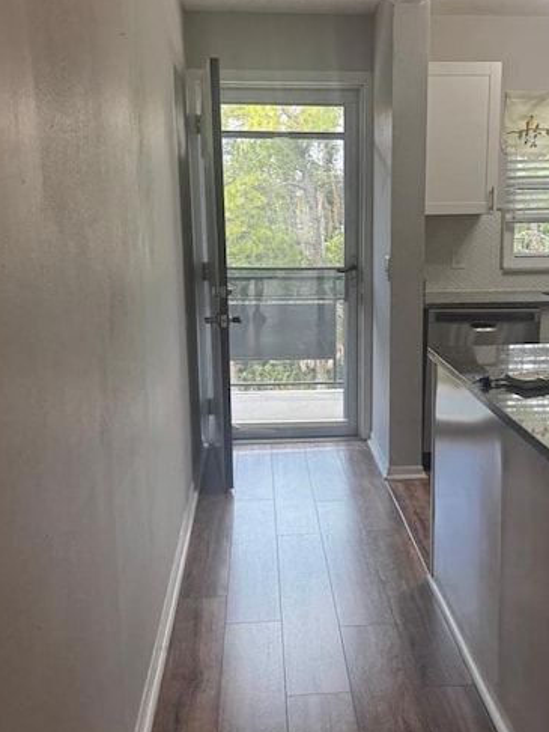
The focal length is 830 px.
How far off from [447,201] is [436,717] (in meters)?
2.82

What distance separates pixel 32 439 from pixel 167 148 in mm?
2409

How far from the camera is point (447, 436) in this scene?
2.69m

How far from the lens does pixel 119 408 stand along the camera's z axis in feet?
6.77

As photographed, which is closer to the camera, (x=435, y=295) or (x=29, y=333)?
(x=29, y=333)

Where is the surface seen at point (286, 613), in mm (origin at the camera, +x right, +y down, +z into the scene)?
(45, 874, 2893)

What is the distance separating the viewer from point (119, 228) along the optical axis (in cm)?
216

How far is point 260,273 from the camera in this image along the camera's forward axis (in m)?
4.93

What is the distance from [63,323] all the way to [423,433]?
3036mm

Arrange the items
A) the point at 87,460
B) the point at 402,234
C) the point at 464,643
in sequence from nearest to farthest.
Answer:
the point at 87,460
the point at 464,643
the point at 402,234

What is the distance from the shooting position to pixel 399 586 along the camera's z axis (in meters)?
3.05

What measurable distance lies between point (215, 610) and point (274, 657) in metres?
0.40

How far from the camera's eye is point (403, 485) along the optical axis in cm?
413

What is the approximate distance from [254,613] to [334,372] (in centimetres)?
236

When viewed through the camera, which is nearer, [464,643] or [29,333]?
[29,333]

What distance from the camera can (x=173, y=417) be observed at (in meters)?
3.38

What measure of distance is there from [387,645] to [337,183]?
2.97 metres

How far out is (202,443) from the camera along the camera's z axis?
4.55 m

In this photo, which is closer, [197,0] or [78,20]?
[78,20]

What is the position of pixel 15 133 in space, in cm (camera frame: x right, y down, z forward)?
(-36, -33, 121)

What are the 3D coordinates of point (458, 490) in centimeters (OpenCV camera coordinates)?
(58, 39, 257)

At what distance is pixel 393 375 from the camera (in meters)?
4.21

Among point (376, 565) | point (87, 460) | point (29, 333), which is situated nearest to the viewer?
point (29, 333)
